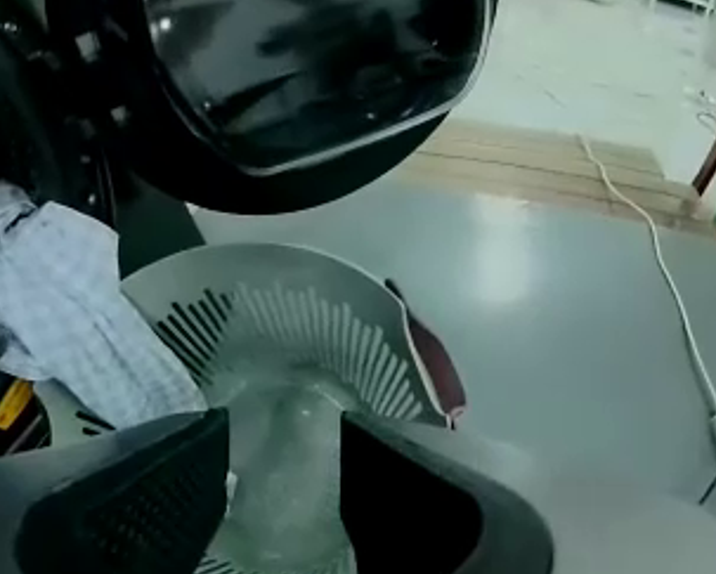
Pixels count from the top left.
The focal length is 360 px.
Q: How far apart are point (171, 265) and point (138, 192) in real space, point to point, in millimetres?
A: 111 millimetres
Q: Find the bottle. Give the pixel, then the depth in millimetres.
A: no bottle in view
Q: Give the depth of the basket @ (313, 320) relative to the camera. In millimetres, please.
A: 406 millimetres
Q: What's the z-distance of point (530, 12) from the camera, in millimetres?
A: 2583 millimetres
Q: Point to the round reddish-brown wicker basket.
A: no round reddish-brown wicker basket in view
